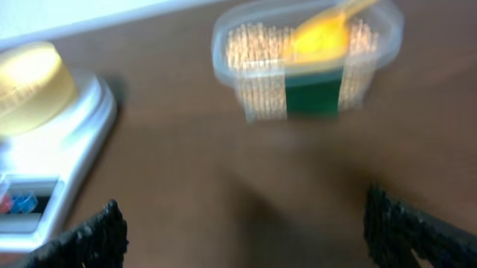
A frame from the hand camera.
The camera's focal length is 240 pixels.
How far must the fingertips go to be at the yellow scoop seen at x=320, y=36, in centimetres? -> 20.5 centimetres
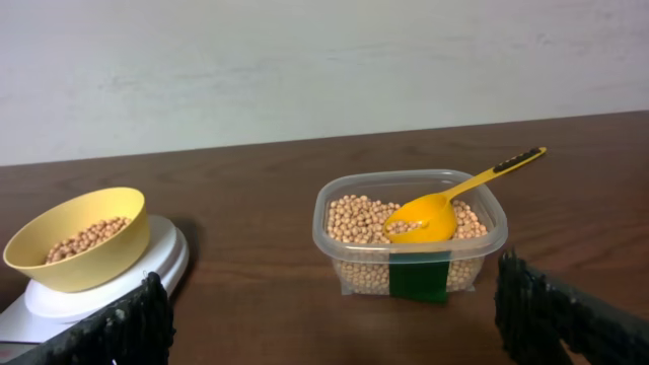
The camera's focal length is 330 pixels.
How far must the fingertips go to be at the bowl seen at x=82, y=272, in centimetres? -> 27.8 centimetres
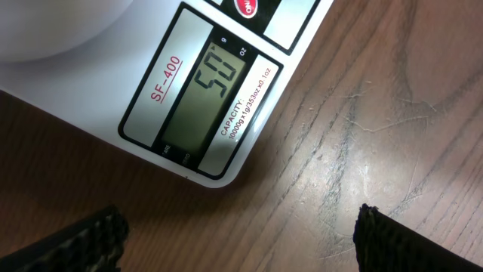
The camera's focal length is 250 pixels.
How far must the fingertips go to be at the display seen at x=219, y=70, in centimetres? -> 7.1 centimetres
